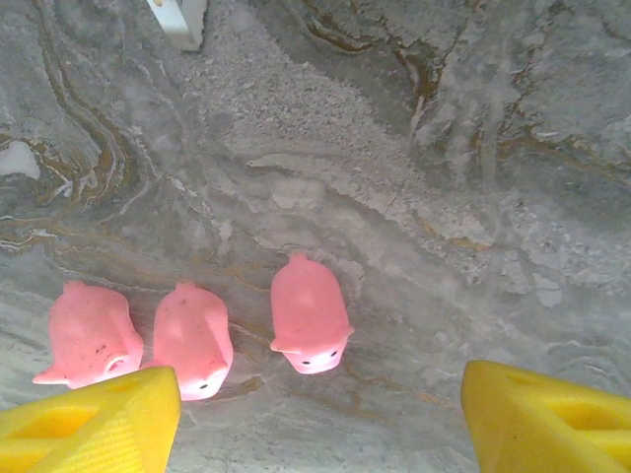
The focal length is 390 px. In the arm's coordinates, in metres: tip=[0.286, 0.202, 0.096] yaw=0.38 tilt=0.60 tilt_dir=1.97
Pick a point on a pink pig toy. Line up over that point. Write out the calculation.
Pink pig toy: pixel (312, 327)
Where the gripper would land: (322, 351)
Offset right in the picture ≈ -0.004 m
Offset up in the picture ≈ 0.009 m
Picture right, in the arm's axes = (cos(yaw), sin(yaw)) = (cos(0.38), sin(0.38)) = (0.929, 0.371)
Picture up, in the arm's axes = (-sin(yaw), cos(yaw)) = (-0.371, 0.929)
Move = offset right × picture right + offset up × picture up = -0.004 × (0.929, 0.371) + 0.009 × (-0.371, 0.929) = (-0.007, 0.007) m
New position = tip + move = (0.286, 0.202) + (-0.007, 0.007) = (0.279, 0.209) m
Length of the move = √((-0.007)² + 0.007²) = 0.010 m
Lined up already (within 0.02 m)? 0.010 < 0.02, so yes
